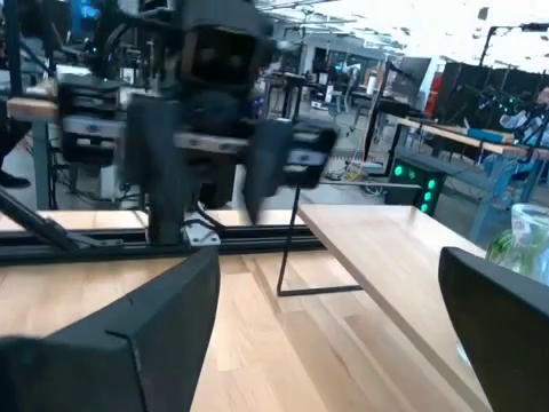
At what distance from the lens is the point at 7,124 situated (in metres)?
1.80

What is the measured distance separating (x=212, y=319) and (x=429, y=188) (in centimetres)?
340.6

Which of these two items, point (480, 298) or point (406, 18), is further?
point (406, 18)

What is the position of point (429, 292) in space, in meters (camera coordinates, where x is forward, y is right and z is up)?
(0.336, 0.143, -0.080)

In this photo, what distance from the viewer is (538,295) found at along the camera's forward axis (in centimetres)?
7.2

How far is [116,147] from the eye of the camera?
23.2 cm

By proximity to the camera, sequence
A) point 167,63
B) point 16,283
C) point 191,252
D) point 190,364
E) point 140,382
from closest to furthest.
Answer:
point 140,382
point 190,364
point 167,63
point 16,283
point 191,252

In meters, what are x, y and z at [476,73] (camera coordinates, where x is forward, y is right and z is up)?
(3.464, 1.947, 1.273)

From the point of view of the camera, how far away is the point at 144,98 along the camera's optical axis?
0.699 ft

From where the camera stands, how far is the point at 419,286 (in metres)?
0.34

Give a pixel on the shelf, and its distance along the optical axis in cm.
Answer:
(383,258), 38.9 cm

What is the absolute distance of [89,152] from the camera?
0.750 ft

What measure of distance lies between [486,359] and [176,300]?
71 mm

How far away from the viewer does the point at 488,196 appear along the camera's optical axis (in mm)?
2891

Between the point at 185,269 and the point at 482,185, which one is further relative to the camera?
the point at 482,185

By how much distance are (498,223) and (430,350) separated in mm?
3485

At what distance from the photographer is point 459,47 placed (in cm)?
409.6

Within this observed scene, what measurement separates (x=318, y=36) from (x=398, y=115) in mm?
1575
